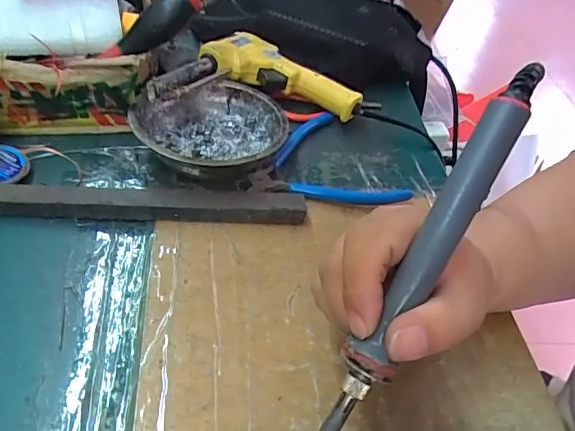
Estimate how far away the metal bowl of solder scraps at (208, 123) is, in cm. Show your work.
Opposite edges: (136, 137), (287, 120)
Real span ≈ 13.1 cm
Span in the image = √((287 − 136)² + (137 − 120)²) = 152 px
Focal length ≈ 450 px
Depth = focal length × real span ÷ span in the image = 450 × 13.1 ÷ 152 = 38.8 cm
